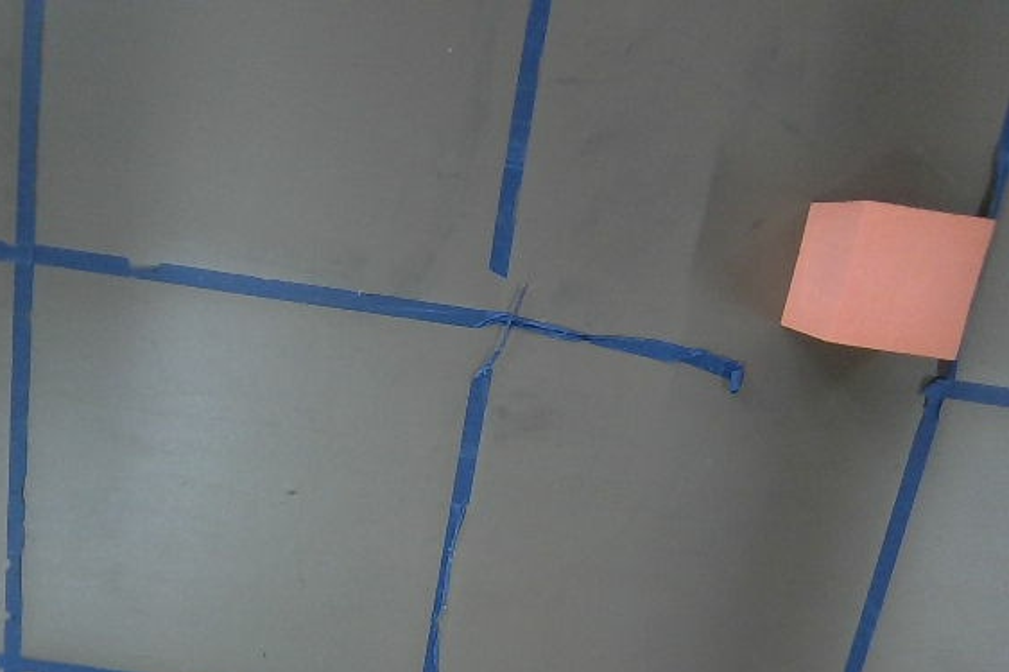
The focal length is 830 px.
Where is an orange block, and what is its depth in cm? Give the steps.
Position in the image: (884, 276)
Endpoints: (875, 350), (898, 205)
Size in the image = sqrt((898 - 875)^2 + (350 - 205)^2) = 147 px
True size: about 6.3 cm
Depth = focal length * true size / size in the image = 830 * 6.3 / 147 = 35.6 cm
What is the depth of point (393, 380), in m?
0.440
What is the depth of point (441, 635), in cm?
47.6
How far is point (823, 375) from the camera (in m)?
0.434
